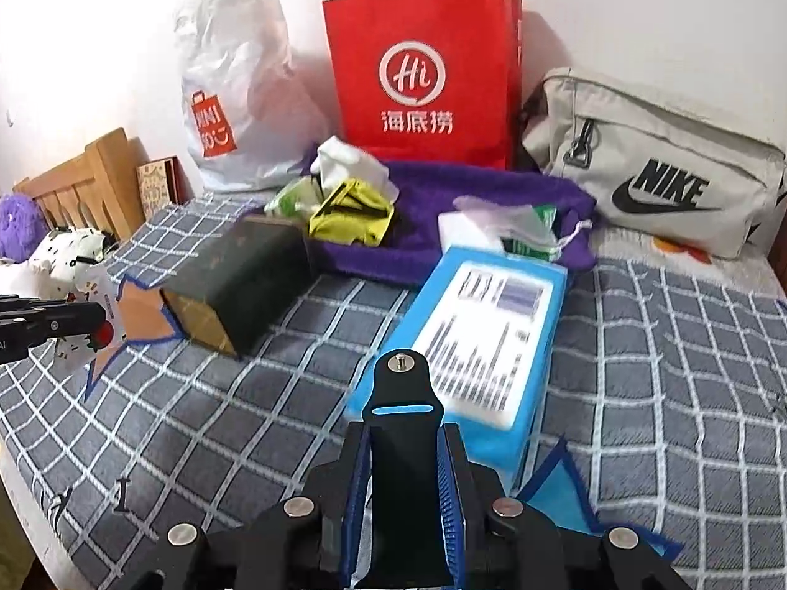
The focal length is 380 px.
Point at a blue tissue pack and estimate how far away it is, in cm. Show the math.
Location: (483, 316)
Endpoints: (392, 333), (545, 381)
Size in pixels = √((545 − 392)² + (381 − 333)²) = 160 px
Real size ≈ 8.9 cm
Depth = focal length × real size / size in pixels = 380 × 8.9 / 160 = 21.1 cm
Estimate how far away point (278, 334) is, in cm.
30.7
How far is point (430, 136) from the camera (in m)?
0.44
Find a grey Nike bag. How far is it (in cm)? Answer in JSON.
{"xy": [669, 167], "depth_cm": 31.9}
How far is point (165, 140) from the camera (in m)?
0.72
